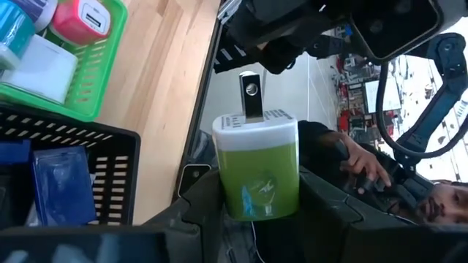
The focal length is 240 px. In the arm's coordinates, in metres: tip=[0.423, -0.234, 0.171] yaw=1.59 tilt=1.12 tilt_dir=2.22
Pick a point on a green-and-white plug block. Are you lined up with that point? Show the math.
Green-and-white plug block: at (257, 167)
Where the gripper would land if lowered straight down: (86, 179)
Offset right in the image: about -0.030 m, ignoring height (the point only appears right of the landing spot because of the viewpoint)
Offset up in the image: about 0.002 m
Image right, in the arm's axes = (cos(yaw), sin(yaw)) = (cos(1.59), sin(1.59)) = (-0.019, 1.000)
Image up, in the arm's axes = (-sin(yaw), cos(yaw)) = (-1.000, -0.019)
Move = offset right * image right + offset up * image up = -0.030 * (-0.019, 1.000) + 0.002 * (-1.000, -0.019) = (-0.001, -0.030) m
Goal = tip + move = (0.423, -0.234) + (-0.001, -0.030) = (0.422, -0.264) m
Distance to move = sqrt((-0.001)^2 + (-0.030)^2) = 0.030 m
Lined up (within 0.02 m)? 0.030 >= 0.02, so no
